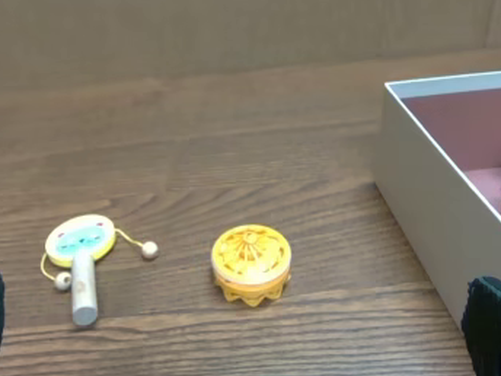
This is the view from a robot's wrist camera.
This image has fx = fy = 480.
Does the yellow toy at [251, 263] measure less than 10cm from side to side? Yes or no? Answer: Yes
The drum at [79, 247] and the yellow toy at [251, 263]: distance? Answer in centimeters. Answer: It's about 13cm.
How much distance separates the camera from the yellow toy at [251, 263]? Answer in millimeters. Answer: About 299mm.
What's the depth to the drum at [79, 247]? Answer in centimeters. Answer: The depth is 34cm.
